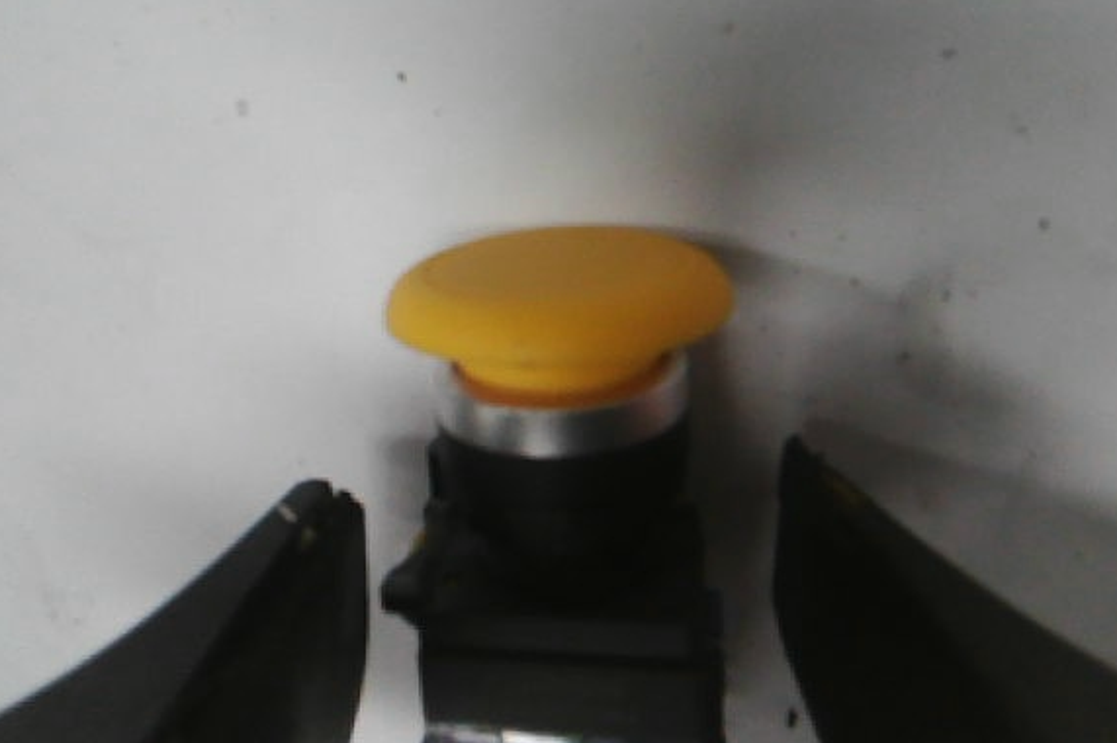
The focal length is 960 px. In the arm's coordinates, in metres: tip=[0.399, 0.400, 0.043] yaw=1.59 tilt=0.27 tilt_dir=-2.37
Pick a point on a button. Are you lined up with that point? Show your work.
Button: at (564, 425)
Spot straight below the gripper: (570, 546)
Offset right in the picture ≈ 0.002 m
Offset up in the picture ≈ 0.019 m
Picture right, in the arm's axes = (cos(yaw), sin(yaw)) = (cos(1.59), sin(1.59)) = (-0.019, 1.000)
Picture up, in the arm's axes = (-sin(yaw), cos(yaw)) = (-1.000, -0.019)
Move = offset right · picture right + offset up · picture up = 0.002 · (-0.019, 1.000) + 0.019 · (-1.000, -0.019) = (-0.019, 0.002) m
New position = tip + move = (0.399, 0.400) + (-0.019, 0.002) = (0.380, 0.402) m
Distance to move = √((-0.019)² + 0.002²) = 0.019 m
Lined up (within 0.02 m)? 0.019 < 0.02, so yes
